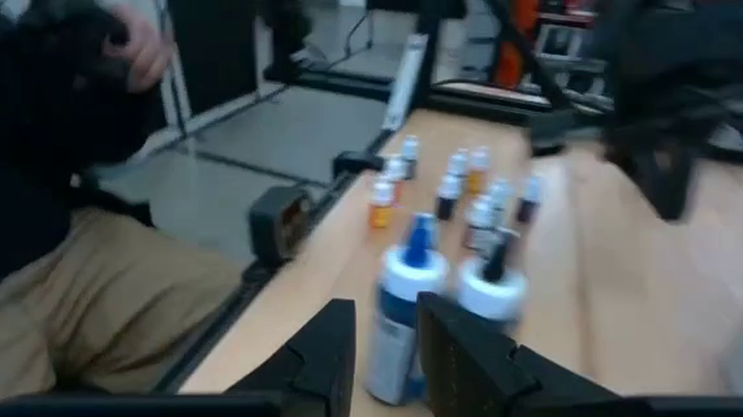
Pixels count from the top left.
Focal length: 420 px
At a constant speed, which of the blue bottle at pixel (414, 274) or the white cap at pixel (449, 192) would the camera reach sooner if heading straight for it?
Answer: the blue bottle
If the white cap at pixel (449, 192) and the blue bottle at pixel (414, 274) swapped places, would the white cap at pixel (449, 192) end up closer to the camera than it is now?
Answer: yes
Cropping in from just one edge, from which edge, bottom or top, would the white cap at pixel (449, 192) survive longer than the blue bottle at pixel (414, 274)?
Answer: bottom
